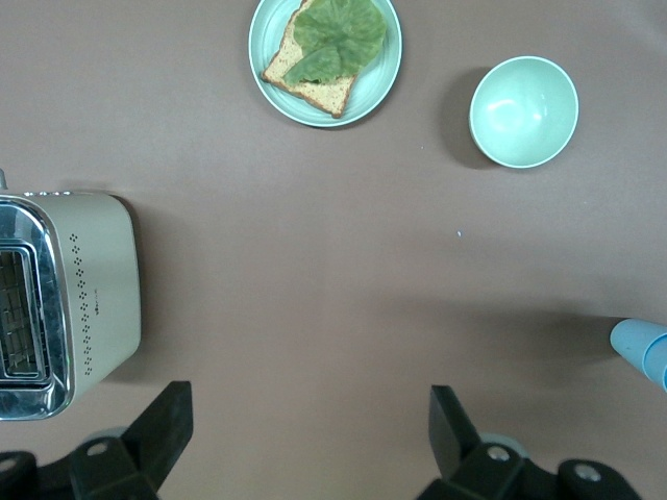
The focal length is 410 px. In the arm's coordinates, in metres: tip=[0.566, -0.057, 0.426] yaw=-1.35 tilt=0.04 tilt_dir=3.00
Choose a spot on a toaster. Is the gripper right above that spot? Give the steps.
Toaster: pixel (70, 317)
Spot straight below the gripper: (334, 259)
Error right in the picture ≈ -0.285 m
Error up in the picture ≈ -0.036 m
Picture right, in the arm's axes = (cos(yaw), sin(yaw)) = (cos(-1.35), sin(-1.35)) = (0.219, -0.976)
Picture up, in the arm's axes = (-sin(yaw), cos(yaw)) = (0.976, 0.219)
Move = error right × picture right + error up × picture up = -0.285 × (0.219, -0.976) + (-0.036) × (0.976, 0.219) = (-0.098, 0.270) m
New position = tip + move = (0.566, -0.057) + (-0.098, 0.270) = (0.468, 0.213) m
Length of the move = √((-0.098)² + 0.270²) = 0.287 m
Lined up (within 0.02 m)? 0.287 ≥ 0.02, so no
